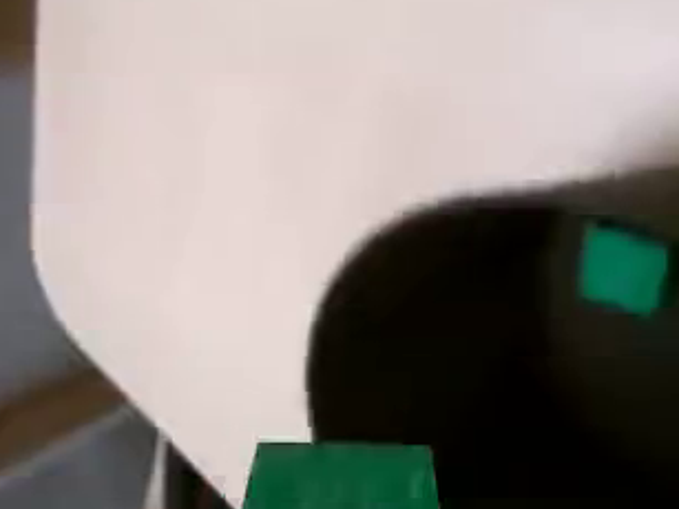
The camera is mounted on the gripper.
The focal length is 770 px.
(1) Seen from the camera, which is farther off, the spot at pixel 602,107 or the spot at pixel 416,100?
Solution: The spot at pixel 416,100.
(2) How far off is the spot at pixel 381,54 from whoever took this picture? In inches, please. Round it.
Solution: 10 inches.
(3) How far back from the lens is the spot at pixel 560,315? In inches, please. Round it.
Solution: 10 inches.
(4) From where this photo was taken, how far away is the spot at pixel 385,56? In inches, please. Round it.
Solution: 10 inches.
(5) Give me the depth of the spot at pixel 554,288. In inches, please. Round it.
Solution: 10 inches.
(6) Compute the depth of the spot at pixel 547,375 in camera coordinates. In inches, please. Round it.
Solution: 10 inches.
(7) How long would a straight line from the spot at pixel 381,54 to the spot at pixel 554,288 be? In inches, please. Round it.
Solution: 4 inches.
